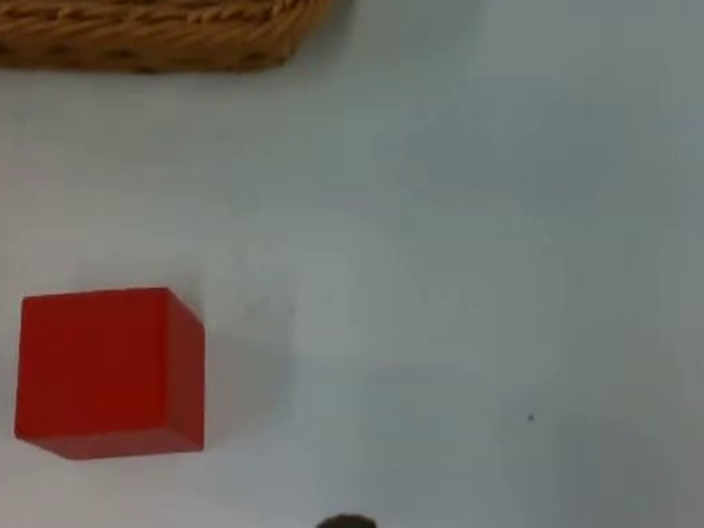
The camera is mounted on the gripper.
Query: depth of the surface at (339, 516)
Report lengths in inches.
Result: Approx. 15.0 inches
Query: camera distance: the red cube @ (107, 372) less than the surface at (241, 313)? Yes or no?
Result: Yes
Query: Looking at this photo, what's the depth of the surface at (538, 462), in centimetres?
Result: Approx. 38.0 centimetres
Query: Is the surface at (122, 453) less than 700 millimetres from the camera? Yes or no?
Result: Yes
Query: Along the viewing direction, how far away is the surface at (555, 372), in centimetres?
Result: Approx. 39.1 centimetres
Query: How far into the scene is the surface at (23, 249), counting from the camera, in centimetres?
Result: Approx. 43.3 centimetres
